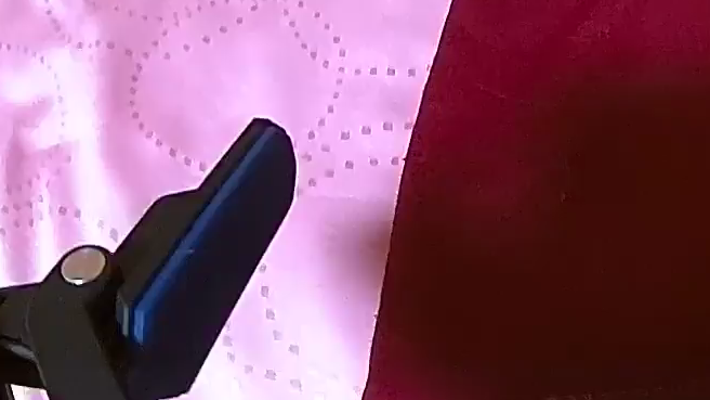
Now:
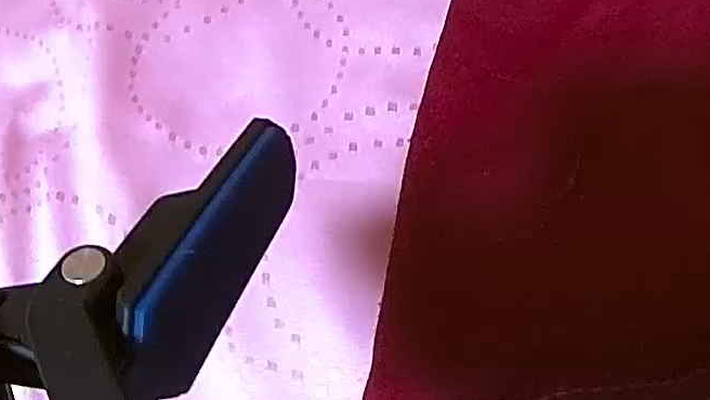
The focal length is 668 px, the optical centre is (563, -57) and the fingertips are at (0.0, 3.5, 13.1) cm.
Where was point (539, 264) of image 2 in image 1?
[530, 276]
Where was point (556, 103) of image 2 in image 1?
[548, 121]
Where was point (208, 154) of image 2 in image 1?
[208, 164]
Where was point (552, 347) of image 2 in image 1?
[543, 356]
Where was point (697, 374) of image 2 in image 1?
[683, 383]
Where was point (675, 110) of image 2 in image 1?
[665, 126]
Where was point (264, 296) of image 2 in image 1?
[263, 308]
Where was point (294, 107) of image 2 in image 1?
[293, 123]
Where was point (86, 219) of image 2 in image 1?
[87, 232]
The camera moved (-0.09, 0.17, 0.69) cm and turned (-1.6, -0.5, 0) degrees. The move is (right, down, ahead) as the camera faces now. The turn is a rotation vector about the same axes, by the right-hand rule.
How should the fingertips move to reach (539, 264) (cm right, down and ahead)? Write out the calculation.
Match in image 1: (530, 276)
Lens distortion: too large to triangulate
Depth: about 19.4 cm
Right of the camera: about -0.8 cm
Down from the camera: about 10.2 cm
From the fingertips = (right, down, depth) - fingertips = (-0.8, 10.2, 19.4) - (0.0, 3.5, 13.1) = (-0.8, 6.7, 6.3) cm
Would the fingertips close on that exact spot? no
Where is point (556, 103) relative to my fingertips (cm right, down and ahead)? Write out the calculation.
Match in image 1: (548, 121)
Lens distortion: small
Without the rotation = (548, 121) rotated by (1.6, 0.5, 0) degrees = (554, 101)
Shift in x = 554 - 556 = -2 px, too small to triangulate
Depth: about 24.5 cm
Right of the camera = (x - centre x) * depth / focal length = (556 - 563) * 24.5 / 668 = -0.3 cm
Down from the camera = (y - centre y) * depth / focal length = (103 - (-57)) * 24.5 / 668 = 5.9 cm
From the fingertips = (right, down, depth) - fingertips = (-0.3, 5.9, 24.5) - (0.0, 3.5, 13.1) = (-0.3, 2.4, 11.4) cm
Would the fingertips close on that exact spot? no
